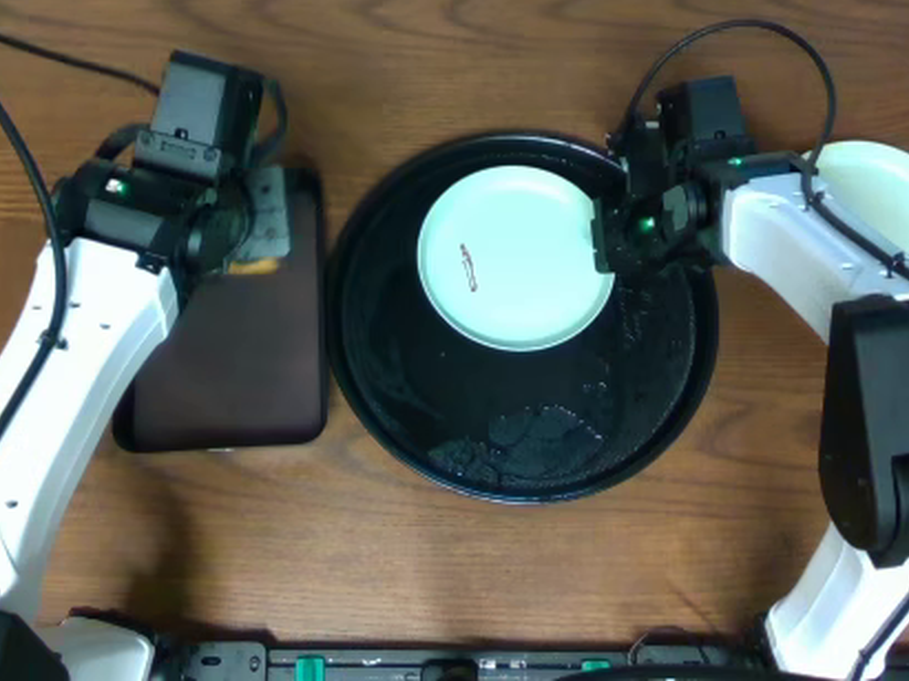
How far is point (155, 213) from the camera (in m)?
0.518
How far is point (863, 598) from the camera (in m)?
0.559
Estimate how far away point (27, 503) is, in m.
0.432
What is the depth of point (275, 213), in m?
0.697
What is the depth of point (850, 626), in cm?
58.7
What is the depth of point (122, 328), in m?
0.486
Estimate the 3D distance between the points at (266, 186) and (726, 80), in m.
0.348
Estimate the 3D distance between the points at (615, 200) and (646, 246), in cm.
4.9
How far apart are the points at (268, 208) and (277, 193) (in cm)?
1.2
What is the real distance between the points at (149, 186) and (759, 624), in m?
0.513
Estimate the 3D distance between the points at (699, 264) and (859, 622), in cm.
35.4
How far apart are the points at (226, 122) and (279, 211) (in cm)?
11.9
